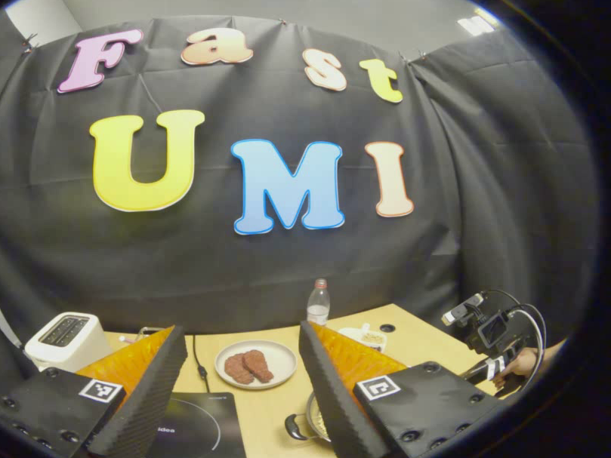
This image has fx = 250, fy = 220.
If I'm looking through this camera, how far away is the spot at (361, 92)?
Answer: Roughly 77.8 cm
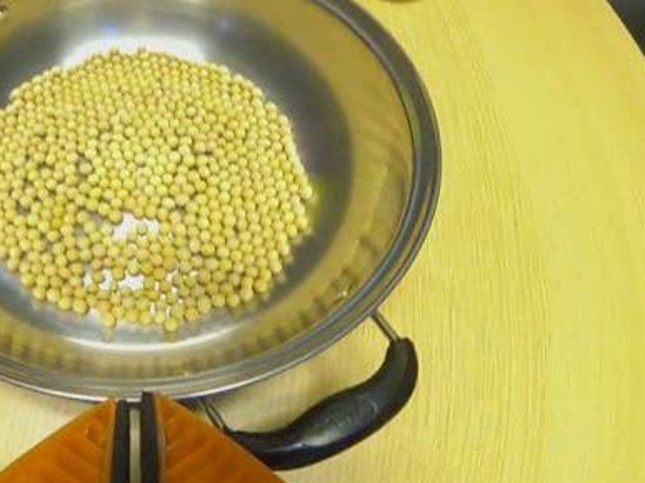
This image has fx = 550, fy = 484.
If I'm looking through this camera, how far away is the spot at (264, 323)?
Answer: Roughly 21.7 cm
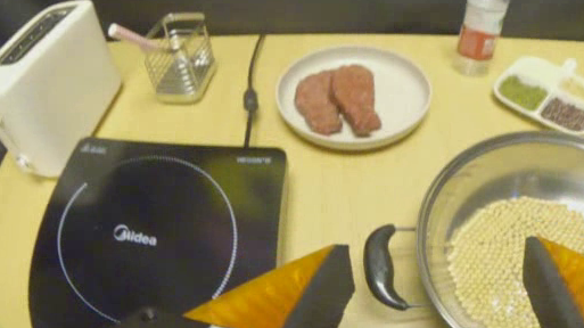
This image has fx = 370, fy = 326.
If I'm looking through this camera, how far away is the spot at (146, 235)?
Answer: Roughly 32.2 cm
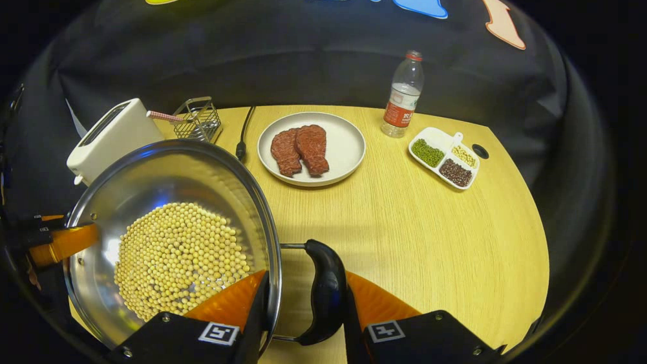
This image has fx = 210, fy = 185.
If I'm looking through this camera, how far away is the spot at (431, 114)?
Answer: Roughly 53.5 cm
